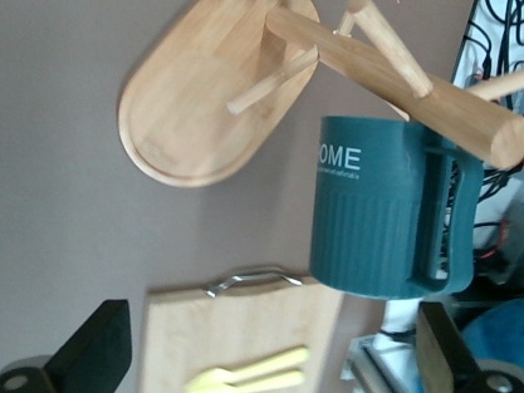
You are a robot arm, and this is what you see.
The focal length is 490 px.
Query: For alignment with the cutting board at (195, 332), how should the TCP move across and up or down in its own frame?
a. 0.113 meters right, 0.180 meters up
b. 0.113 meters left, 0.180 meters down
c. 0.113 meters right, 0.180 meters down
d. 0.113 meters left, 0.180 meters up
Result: b
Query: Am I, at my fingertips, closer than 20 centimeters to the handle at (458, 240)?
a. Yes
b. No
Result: a
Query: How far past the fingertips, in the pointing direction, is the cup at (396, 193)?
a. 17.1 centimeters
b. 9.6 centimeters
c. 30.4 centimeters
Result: b
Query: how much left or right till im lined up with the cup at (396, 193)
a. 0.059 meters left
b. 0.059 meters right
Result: b
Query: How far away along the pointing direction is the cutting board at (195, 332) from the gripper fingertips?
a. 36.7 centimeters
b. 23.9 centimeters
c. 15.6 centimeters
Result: a
